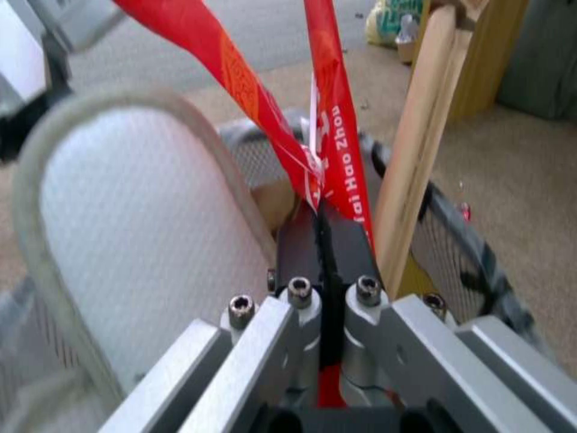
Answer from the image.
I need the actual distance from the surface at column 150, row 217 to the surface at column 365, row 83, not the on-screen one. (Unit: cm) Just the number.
105.2
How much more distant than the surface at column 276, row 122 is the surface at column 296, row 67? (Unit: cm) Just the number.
105.2
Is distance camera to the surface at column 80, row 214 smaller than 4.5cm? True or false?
false
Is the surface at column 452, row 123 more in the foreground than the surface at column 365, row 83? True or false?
true
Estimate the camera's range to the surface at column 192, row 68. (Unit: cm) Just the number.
121.0
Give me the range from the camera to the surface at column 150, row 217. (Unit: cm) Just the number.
11.8
